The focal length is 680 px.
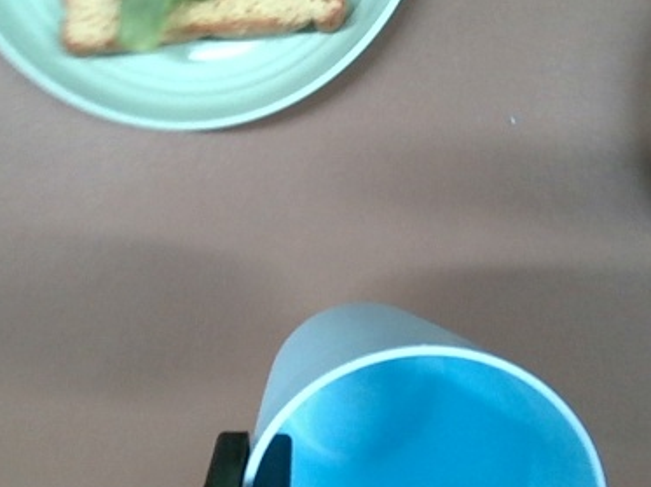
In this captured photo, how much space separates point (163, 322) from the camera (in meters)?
0.312

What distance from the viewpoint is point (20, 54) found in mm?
267

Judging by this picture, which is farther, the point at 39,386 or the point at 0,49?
the point at 39,386

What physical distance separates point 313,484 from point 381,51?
17.7 centimetres

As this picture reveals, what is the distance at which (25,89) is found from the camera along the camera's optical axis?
294mm

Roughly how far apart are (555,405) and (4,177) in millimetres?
258

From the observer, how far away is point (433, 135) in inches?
11.64

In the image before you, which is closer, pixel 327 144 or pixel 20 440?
pixel 327 144

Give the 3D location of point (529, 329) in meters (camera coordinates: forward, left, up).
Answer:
(0.310, -0.092, -0.039)

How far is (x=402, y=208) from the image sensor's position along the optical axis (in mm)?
301

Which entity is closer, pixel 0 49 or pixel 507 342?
pixel 0 49

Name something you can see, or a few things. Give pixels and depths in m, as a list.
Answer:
- blue cup (445, 470): 0.209 m

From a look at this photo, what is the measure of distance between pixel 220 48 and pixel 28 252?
5.09 inches

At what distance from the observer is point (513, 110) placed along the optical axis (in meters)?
0.293

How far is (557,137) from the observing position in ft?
0.969

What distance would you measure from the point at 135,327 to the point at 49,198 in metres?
0.071

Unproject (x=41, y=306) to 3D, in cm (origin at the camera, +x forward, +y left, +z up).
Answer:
(31.1, 13.4, -3.0)

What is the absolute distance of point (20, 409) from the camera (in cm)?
32.1
